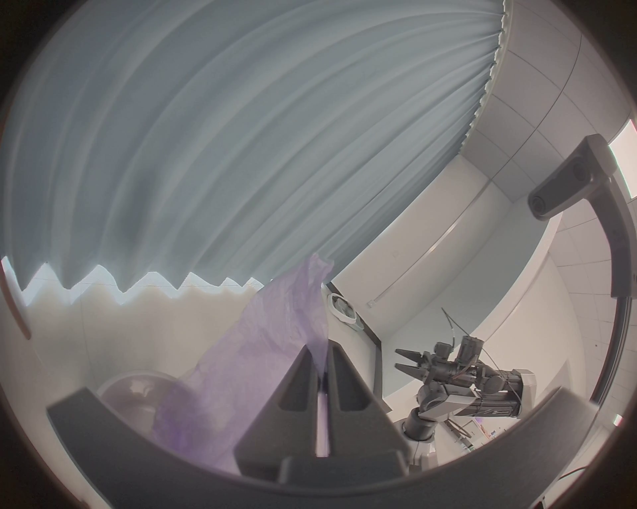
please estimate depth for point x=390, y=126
Roughly 61.3 centimetres.
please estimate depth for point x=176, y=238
Roughly 43.2 centimetres.
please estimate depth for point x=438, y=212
Roughly 173.9 centimetres.
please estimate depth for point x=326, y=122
Roughly 41.4 centimetres.
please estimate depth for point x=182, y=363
Roughly 39.4 centimetres.
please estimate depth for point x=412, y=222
Roughly 181.7 centimetres.
